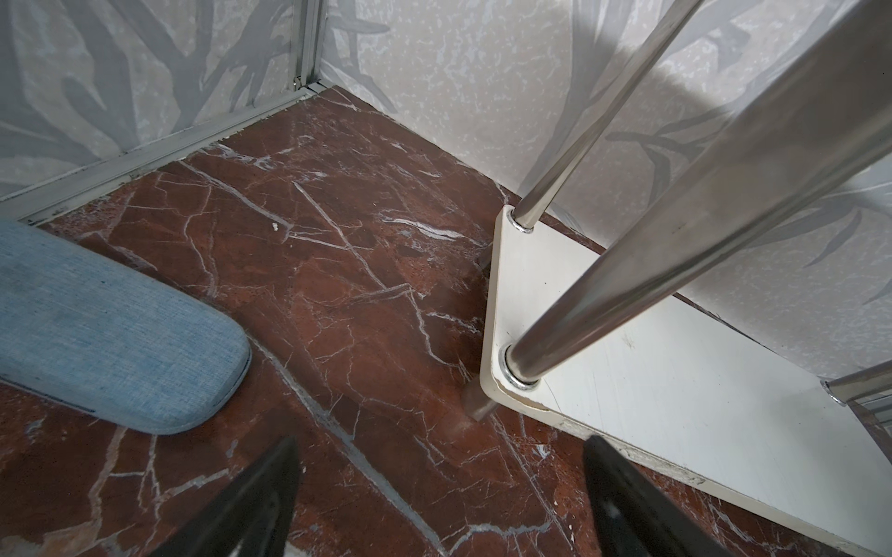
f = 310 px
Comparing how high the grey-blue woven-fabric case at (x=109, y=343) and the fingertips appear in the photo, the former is higher.
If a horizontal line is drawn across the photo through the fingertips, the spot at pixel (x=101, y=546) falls below it.
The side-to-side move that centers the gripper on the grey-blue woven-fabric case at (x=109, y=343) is 15.5 centimeters left.
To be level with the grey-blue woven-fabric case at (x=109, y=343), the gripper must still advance 5.8 centimeters.
